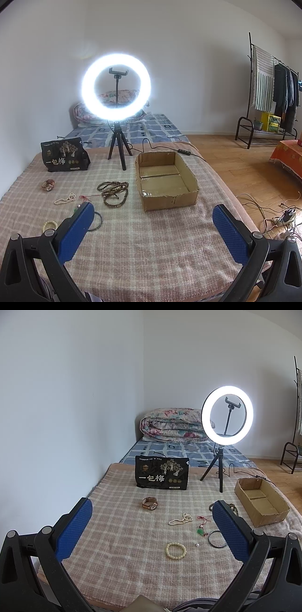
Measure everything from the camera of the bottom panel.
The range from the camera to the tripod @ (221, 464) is 62.0 cm.
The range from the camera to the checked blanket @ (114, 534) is 40.6 cm.
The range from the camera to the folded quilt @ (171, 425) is 138.3 cm.
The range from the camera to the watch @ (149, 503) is 55.5 cm.
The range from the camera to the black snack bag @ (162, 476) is 64.0 cm.
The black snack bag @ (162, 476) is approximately 14.5 cm in width.
